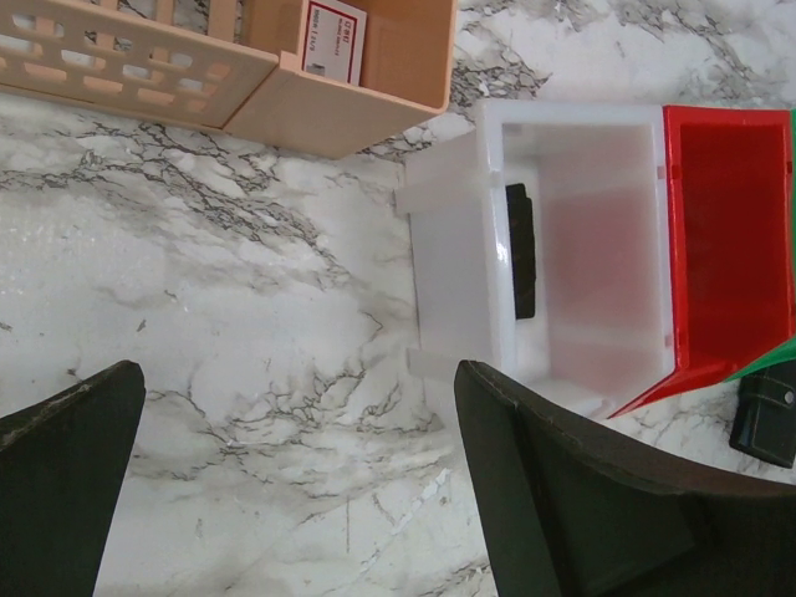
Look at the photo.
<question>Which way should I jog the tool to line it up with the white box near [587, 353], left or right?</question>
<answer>Right.</answer>
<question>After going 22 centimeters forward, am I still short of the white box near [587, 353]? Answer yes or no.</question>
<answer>no</answer>
